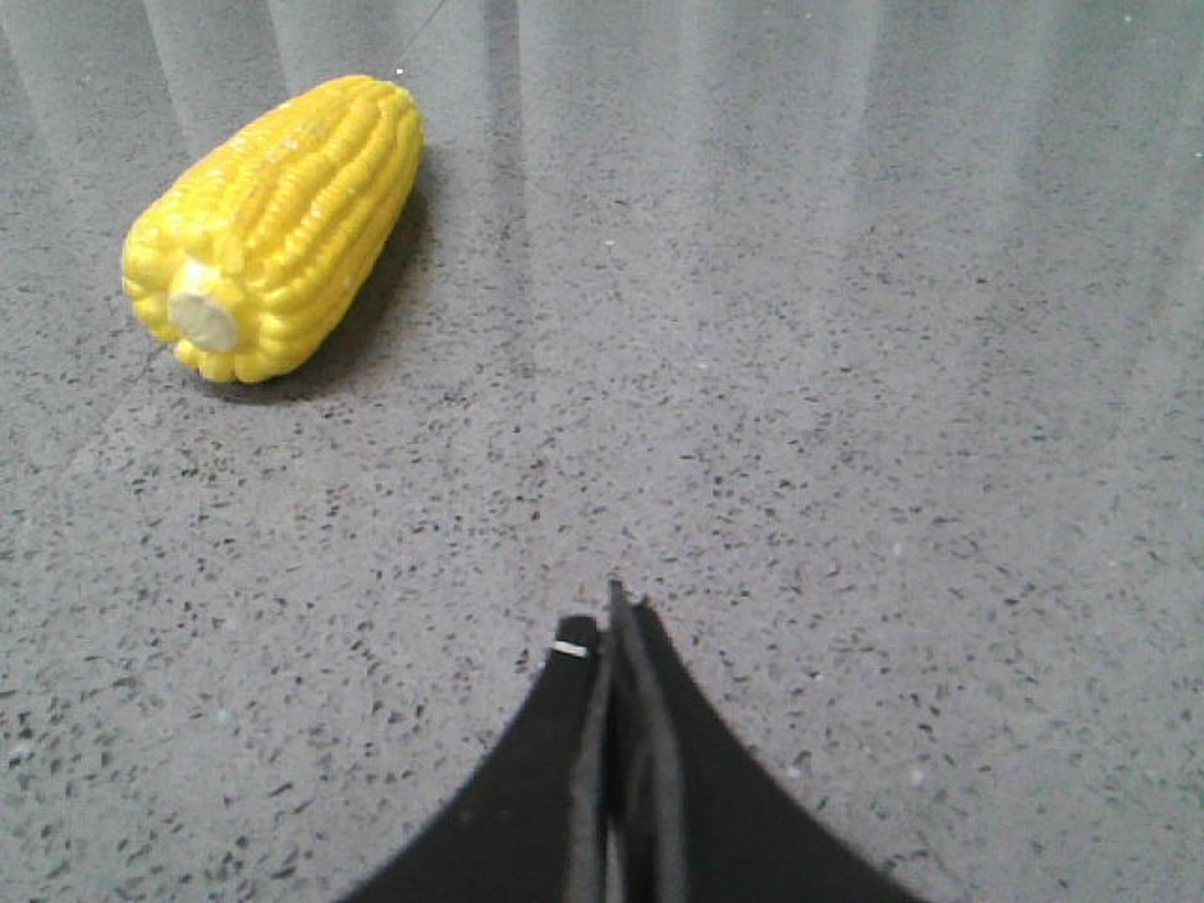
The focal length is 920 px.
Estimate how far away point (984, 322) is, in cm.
27.2
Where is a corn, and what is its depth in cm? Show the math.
Position in the image: (279, 222)
Edges: (218, 148), (359, 294)
Size in the image = sqrt((359 - 218)^2 + (294 - 148)^2) = 203 px
Real size ≈ 5.1 cm
Distance = focal length * real size / size in the image = 920 * 5.1 / 203 = 23.1 cm
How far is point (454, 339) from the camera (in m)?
0.264
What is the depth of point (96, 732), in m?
0.160
